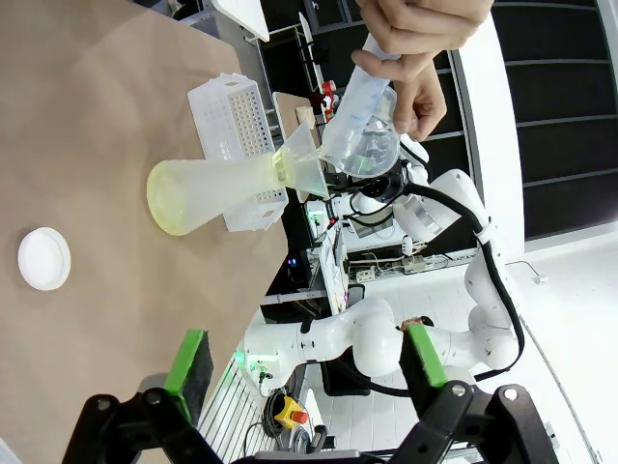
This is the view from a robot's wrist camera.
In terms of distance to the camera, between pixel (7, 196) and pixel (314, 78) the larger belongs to pixel (314, 78).
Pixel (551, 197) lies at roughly 4.09 metres from the camera.
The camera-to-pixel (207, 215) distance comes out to 0.43 metres.
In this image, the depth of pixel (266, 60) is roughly 4.06 metres.
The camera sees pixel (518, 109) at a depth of 3.65 metres.
